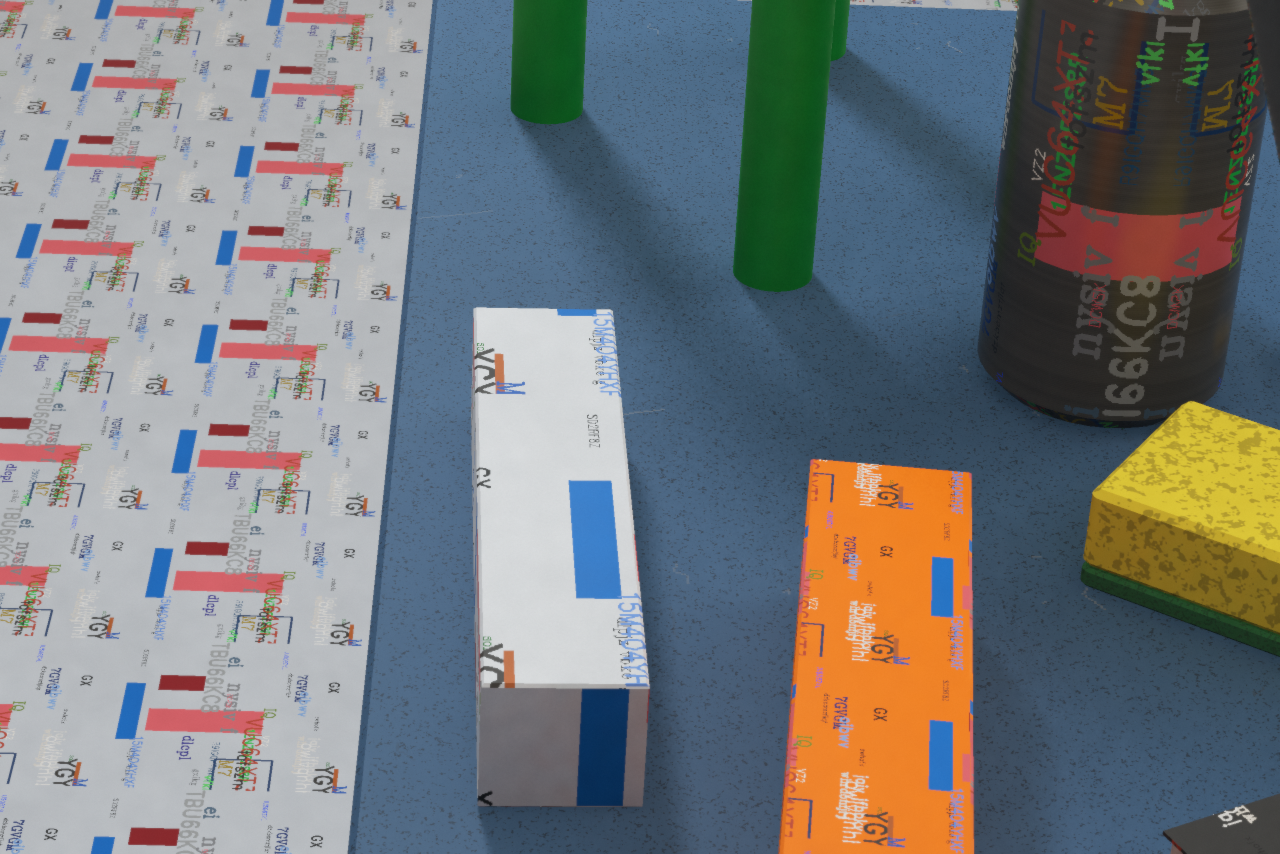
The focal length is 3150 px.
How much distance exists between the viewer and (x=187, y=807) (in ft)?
7.08

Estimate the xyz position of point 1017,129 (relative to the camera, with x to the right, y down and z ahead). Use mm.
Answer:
(108, -85, 899)

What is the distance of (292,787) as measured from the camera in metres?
2.18

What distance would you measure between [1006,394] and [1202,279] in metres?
0.07

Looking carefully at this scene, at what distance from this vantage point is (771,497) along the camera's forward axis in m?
0.89

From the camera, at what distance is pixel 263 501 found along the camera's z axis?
8.193ft

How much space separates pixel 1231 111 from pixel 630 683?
260 millimetres

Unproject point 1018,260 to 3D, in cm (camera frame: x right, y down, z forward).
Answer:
(11.0, -4.8, 91.2)

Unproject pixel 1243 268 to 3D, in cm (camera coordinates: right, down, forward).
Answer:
(19.5, -5.1, 102.0)

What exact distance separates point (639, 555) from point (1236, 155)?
0.20 metres

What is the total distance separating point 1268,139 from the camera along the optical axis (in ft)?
3.63

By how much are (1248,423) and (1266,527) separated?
5.4cm

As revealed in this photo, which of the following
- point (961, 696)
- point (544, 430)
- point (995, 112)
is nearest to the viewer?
point (961, 696)

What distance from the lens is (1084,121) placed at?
876 millimetres

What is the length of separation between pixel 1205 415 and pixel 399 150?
2.23 meters

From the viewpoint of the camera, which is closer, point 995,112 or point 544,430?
point 544,430

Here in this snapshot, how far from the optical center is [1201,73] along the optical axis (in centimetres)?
86.4

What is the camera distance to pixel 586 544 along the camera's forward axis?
793mm

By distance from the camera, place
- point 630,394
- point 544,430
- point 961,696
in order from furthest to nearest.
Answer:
point 630,394, point 544,430, point 961,696

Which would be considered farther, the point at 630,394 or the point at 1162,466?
the point at 630,394

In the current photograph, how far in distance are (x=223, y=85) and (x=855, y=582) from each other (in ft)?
8.09

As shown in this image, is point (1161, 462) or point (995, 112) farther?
point (995, 112)

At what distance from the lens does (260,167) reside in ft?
9.87
